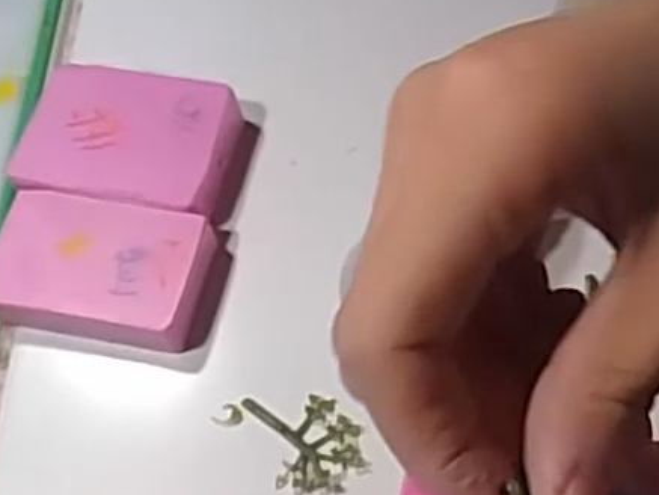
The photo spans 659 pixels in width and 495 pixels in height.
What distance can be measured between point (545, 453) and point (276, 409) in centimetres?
18.0

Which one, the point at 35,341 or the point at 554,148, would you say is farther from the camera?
the point at 35,341

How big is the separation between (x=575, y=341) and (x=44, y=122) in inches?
10.36

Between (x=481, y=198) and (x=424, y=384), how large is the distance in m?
0.029

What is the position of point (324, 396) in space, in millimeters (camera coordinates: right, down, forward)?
(-1, 49, 321)

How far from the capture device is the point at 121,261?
0.335 meters

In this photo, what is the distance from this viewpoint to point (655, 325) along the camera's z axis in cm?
14.8

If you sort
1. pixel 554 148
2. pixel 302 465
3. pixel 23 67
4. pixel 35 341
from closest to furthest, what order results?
pixel 554 148 → pixel 302 465 → pixel 35 341 → pixel 23 67

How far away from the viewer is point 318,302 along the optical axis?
0.339m

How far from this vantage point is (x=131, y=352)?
33.6 centimetres

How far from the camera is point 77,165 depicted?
1.166 feet

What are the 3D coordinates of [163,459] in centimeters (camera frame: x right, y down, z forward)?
(-5.3, 6.8, 32.0)

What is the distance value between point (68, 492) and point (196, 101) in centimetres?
14.2

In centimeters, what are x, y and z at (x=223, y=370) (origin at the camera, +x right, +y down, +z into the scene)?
(-3.5, 4.1, 33.0)

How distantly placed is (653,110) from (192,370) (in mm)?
223

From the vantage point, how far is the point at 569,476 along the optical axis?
147mm

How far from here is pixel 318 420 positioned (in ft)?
1.040

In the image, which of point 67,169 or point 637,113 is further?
point 67,169

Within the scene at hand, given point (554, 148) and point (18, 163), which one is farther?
point (18, 163)

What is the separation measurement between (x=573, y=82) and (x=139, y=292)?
220 mm

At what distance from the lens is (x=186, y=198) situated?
0.343m

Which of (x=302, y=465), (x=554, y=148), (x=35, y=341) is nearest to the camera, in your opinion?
(x=554, y=148)

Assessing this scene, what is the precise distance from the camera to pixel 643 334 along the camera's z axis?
0.487 feet
